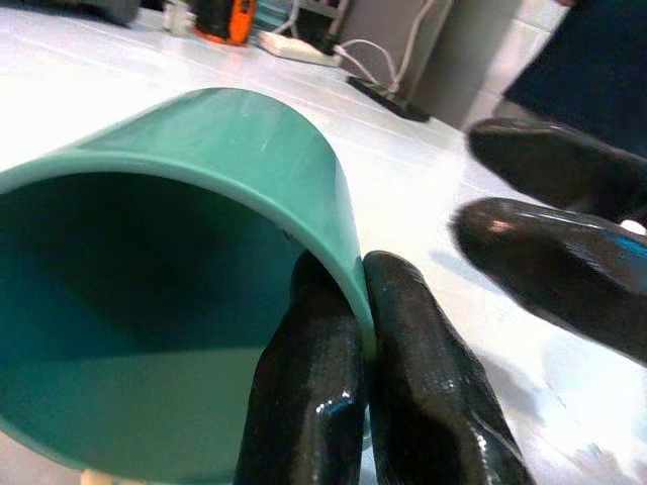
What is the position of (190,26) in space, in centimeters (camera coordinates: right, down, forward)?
(-20.5, -31.9, 60.3)

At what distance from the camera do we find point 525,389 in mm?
193

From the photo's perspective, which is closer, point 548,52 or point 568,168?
point 568,168

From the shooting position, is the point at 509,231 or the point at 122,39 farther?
the point at 122,39

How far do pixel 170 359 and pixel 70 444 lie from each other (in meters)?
0.035

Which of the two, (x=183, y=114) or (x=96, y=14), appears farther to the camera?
(x=96, y=14)

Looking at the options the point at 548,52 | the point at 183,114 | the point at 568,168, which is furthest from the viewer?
the point at 548,52

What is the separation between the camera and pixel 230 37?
2.007 ft

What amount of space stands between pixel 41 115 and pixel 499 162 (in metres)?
0.269

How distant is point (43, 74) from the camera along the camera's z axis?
1.001 feet

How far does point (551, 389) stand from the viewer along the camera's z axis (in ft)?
0.654

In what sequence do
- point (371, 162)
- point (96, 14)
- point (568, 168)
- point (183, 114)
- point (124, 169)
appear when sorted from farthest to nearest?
point (96, 14) > point (371, 162) > point (568, 168) > point (183, 114) > point (124, 169)

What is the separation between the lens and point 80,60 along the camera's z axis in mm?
356

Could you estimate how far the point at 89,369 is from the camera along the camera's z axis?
9.7 cm

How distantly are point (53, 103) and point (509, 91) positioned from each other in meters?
0.860

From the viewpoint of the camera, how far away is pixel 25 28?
0.371 meters

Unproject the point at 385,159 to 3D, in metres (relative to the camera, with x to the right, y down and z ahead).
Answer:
(0.060, -0.084, 0.423)

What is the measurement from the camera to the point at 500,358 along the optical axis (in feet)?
0.678

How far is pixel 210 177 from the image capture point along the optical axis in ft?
0.199

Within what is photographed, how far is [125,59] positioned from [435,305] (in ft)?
1.436

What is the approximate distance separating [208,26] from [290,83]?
0.522ft

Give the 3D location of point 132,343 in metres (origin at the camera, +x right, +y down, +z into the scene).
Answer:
(-0.054, 0.028, 0.112)
